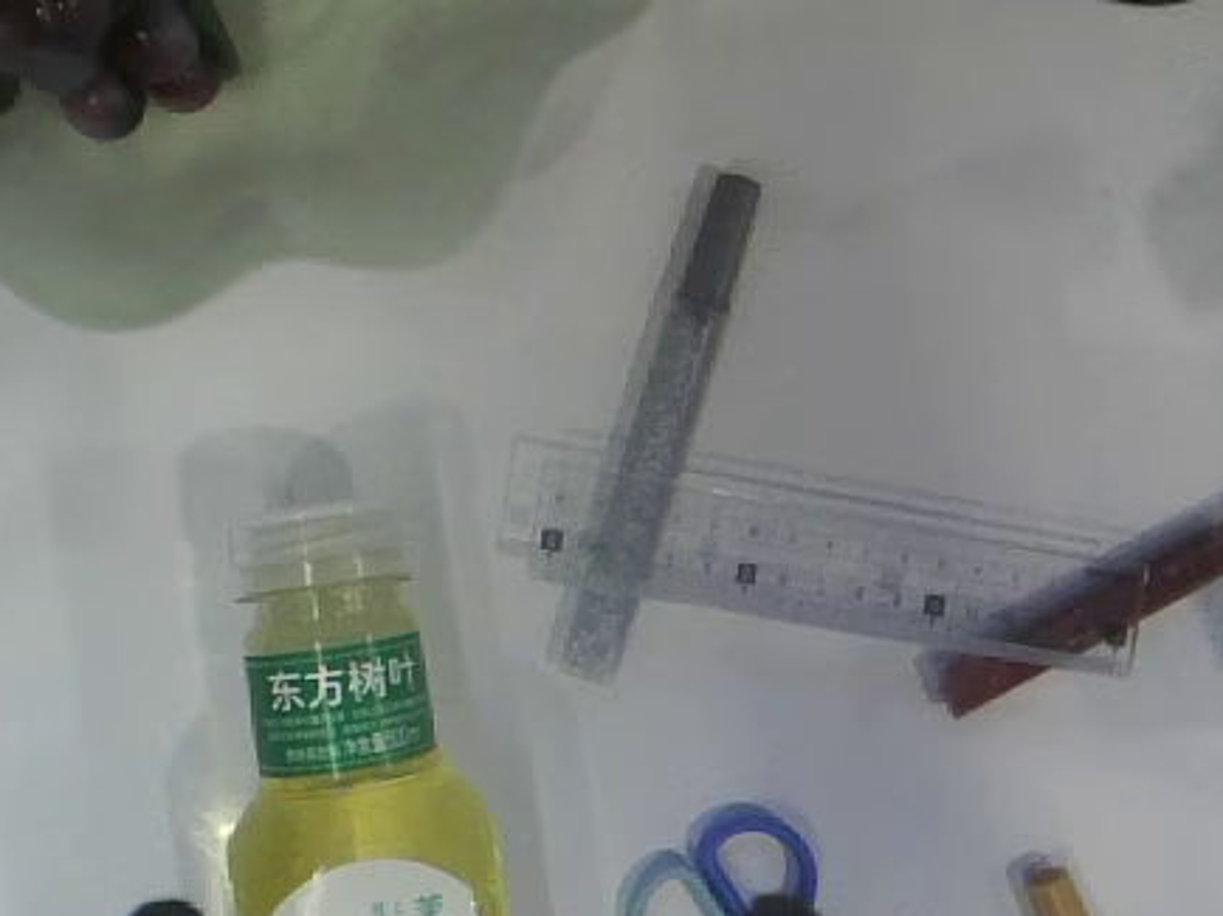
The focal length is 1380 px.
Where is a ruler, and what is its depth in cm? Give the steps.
Location: (776, 542)
Edges: (811, 625), (836, 478)
Size in the image = sqrt((836 - 811)^2 + (625 - 478)^2) = 149 px
True size ≈ 3.9 cm
Depth = focal length * true size / size in the image = 1380 * 3.9 / 149 = 36.1 cm
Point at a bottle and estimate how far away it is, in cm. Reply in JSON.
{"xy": [364, 846], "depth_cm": 28.9}
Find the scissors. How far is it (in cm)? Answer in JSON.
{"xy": [703, 872], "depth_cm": 35.7}
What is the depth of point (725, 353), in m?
0.354
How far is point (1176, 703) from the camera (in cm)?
37.6
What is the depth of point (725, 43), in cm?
35.0
